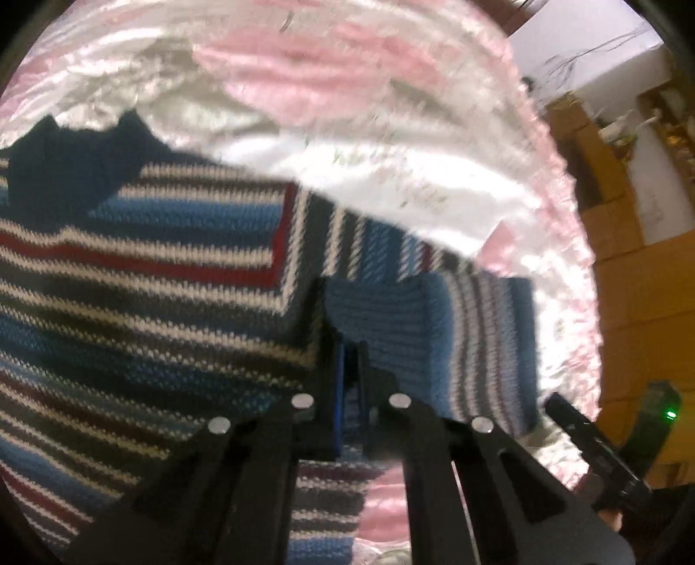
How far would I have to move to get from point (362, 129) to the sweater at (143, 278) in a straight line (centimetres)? Roughly 21.3 cm.
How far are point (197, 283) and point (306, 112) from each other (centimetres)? Just about 17.2 cm.
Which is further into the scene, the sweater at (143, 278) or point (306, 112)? Point (306, 112), I'd say.
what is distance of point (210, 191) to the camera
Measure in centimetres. Estimated at 14.5 cm.
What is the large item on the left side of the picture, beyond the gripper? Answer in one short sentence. It is a dark knitted sweater with blue, cream and red stripes.
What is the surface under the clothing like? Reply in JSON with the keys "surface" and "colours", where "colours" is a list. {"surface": "shiny patterned fabric", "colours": ["pink", "white"]}
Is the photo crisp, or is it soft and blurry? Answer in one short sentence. The photo is somewhat soft and blurry, especially in the background.
